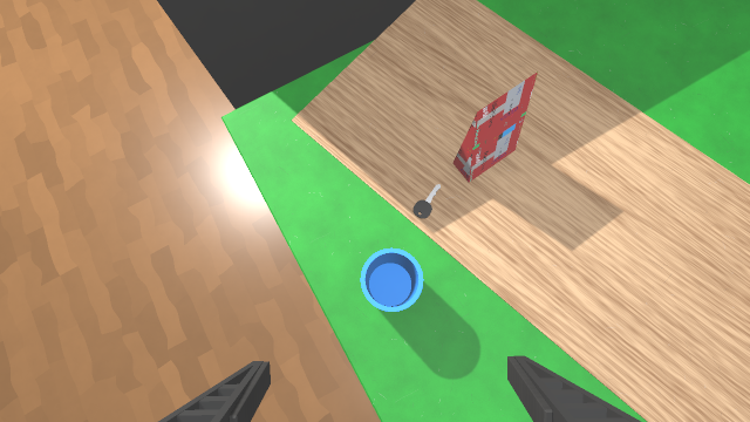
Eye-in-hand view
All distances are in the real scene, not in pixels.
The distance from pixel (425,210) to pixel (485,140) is 11 cm.
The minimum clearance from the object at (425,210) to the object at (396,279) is 6 cm.
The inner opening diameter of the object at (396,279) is 5 cm.
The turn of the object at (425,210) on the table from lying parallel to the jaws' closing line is 53°.
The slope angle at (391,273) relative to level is 0°.
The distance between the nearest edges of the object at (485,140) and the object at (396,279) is 13 cm.
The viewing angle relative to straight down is 15°.
